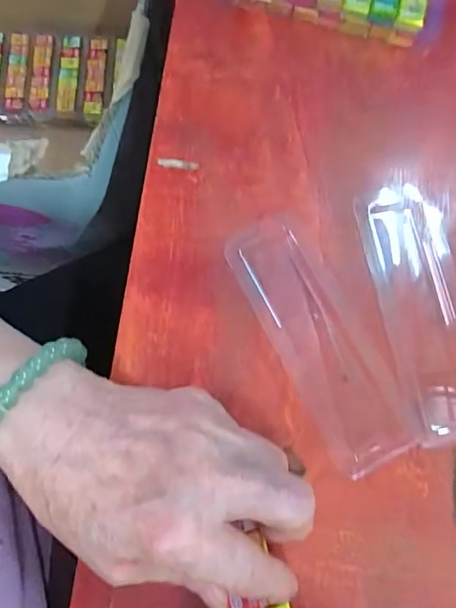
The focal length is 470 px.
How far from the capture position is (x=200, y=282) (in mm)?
265

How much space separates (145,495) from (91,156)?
0.840 ft

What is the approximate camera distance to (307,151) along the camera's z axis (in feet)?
0.929

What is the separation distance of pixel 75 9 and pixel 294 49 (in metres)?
0.518

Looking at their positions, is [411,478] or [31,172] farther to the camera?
[31,172]

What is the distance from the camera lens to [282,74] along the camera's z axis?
0.295 metres

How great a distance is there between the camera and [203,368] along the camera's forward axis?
0.254 meters

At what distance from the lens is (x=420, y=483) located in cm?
24.5

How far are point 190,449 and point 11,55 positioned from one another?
0.695m

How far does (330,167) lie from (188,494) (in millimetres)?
196

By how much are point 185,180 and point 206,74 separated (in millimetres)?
77

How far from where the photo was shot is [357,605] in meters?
0.239

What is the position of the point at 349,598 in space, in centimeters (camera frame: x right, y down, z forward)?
(5.8, 14.0, 23.9)

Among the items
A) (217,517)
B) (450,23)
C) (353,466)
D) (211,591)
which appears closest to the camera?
(217,517)

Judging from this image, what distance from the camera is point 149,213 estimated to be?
27.1 centimetres

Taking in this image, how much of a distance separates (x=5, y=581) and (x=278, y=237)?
0.228 meters

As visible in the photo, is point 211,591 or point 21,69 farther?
point 21,69

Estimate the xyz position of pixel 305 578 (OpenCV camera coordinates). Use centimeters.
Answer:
(3.7, 13.0, 23.7)

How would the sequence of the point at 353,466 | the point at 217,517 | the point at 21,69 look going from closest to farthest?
the point at 217,517 < the point at 353,466 < the point at 21,69

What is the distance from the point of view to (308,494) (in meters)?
0.203

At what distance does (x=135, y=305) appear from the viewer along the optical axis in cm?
26.3

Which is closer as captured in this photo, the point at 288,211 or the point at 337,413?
the point at 337,413

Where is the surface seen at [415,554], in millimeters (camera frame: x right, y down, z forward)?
(90, 120, 241)
